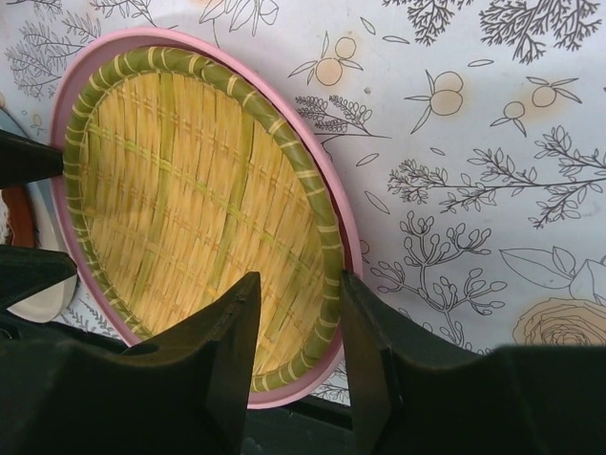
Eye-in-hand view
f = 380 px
front-most of the point at (154, 45), the point at (478, 157) ... The point at (478, 157)
camera-to-point at (322, 312) distance ... 15.9 cm
depth at the point at (424, 52) ... 13.3 cm
viewer distance to the point at (311, 228) ... 15.6 cm
the point at (479, 314) distance from lens ... 15.6 cm
range to the point at (163, 139) ... 18.3 cm
